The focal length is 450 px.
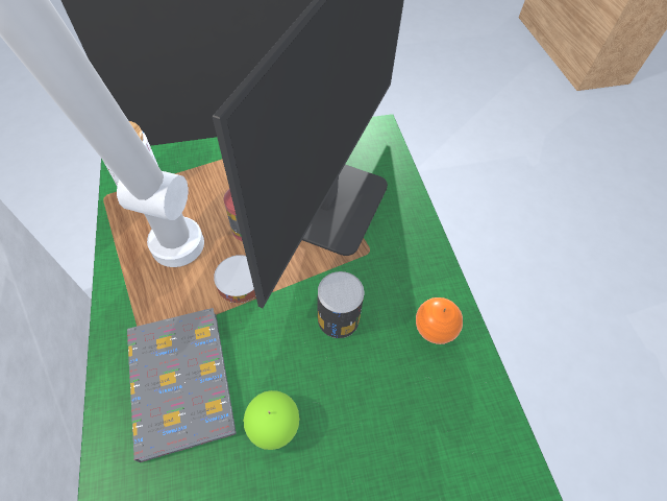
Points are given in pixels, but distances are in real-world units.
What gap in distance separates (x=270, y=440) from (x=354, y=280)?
26.8 centimetres

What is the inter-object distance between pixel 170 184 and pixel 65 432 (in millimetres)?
874

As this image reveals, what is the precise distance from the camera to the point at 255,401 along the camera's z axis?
2.173 feet

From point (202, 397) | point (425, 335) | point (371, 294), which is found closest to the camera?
point (202, 397)

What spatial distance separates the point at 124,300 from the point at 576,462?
1.421 metres

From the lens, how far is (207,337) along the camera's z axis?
2.478ft

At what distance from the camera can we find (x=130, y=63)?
3.612 ft

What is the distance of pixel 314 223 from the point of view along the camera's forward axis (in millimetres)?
911

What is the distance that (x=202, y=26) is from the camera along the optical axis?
106.7 centimetres

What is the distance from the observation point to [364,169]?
3.312 ft

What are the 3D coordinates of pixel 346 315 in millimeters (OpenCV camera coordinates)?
(20, 102, 711)

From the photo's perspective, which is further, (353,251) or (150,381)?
(353,251)

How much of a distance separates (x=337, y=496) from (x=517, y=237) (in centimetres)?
152.0

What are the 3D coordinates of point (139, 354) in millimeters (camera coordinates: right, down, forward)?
(-316, 168, 736)

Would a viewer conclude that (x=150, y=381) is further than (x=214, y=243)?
No

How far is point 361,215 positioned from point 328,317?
275 millimetres

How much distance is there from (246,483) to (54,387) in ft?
2.580

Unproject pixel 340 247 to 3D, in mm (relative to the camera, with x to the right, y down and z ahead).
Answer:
(13, -5, 881)

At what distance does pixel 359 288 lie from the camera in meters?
0.720

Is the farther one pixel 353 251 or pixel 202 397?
pixel 353 251

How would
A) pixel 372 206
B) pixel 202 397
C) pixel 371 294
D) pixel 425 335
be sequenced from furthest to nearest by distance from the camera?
pixel 372 206 > pixel 371 294 > pixel 425 335 > pixel 202 397

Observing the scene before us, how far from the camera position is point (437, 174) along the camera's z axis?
2.084 meters

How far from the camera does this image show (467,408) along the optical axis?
2.397 feet
